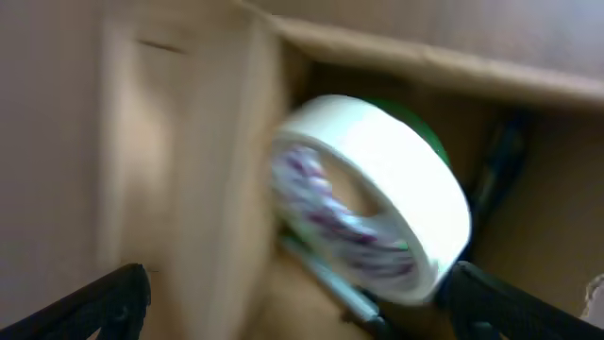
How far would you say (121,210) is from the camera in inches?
10.12

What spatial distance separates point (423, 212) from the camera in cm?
11.1

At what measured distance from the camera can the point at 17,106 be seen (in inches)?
9.91

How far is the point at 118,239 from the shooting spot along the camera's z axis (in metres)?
0.27

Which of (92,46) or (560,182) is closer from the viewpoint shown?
(560,182)

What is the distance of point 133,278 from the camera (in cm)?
8.7

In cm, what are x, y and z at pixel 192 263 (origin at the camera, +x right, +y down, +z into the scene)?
(-9.3, 7.8, 25.6)

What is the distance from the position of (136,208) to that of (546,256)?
0.905ft

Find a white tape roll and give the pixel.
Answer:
[378, 197]

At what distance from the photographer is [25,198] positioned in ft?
0.90

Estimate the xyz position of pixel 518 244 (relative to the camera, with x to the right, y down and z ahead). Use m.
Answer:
(0.117, 0.040, 0.164)

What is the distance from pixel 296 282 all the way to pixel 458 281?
16.6cm

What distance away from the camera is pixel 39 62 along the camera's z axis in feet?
0.78

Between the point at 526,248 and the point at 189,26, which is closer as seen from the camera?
the point at 526,248

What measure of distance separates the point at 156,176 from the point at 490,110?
23.8 cm

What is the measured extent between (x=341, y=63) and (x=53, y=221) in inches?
11.29

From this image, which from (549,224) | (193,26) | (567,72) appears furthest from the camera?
(193,26)

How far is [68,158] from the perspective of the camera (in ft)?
0.83
